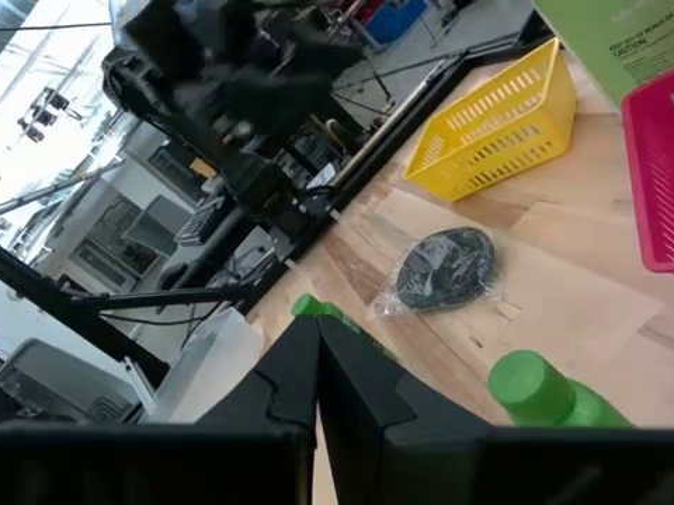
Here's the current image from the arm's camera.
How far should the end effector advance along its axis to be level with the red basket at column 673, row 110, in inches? Still 7.4in.
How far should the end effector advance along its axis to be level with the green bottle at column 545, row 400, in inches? Still 1.2in.
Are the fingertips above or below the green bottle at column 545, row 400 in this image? In the image, the fingertips are above the green bottle at column 545, row 400.
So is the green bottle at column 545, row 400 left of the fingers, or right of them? That's right.
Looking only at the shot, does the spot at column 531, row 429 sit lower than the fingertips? Yes.
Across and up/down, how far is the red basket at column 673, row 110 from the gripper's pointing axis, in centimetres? To line the gripper up with the red basket at column 673, row 110 in its own frame, it should move 22.8cm to the right and 4.2cm up.
